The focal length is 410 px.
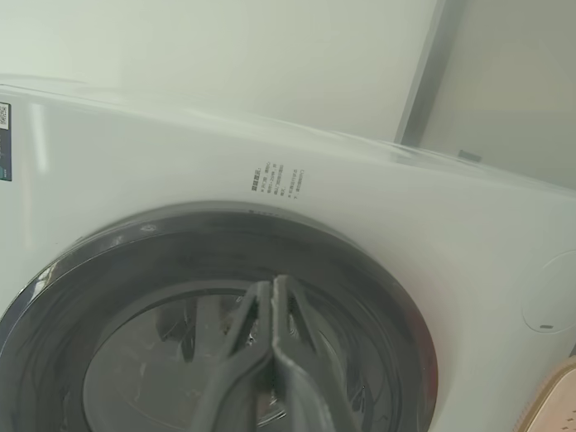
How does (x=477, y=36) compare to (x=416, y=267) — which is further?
(x=477, y=36)

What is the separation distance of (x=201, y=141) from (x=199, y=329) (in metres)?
0.216

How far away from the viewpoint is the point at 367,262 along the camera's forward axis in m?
0.368

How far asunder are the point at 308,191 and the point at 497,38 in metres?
0.654

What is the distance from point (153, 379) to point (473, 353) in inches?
14.94

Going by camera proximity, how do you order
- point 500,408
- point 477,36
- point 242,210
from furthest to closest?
point 477,36
point 500,408
point 242,210

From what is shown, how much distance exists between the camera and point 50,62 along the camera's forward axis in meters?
0.892

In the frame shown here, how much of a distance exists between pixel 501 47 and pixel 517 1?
0.076m

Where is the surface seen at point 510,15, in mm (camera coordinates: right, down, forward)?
(400, -361, 783)

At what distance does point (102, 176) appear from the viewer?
0.346m

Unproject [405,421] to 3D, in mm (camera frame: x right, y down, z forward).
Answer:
(142, 247, 476)

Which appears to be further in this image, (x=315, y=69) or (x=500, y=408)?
(x=315, y=69)

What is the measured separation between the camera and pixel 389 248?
1.362ft

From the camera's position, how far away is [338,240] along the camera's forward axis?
0.359 m

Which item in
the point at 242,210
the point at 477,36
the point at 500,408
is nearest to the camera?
the point at 242,210

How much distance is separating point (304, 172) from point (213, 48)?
64.6 cm

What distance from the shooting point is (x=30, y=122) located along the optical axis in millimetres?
325

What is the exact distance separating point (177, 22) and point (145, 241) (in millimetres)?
707

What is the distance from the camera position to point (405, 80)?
1.008 m

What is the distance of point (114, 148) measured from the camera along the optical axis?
34.1 centimetres

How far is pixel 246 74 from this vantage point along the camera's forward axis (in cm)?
93.6

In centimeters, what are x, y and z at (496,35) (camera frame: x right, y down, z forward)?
(39.3, -34.0, 81.8)
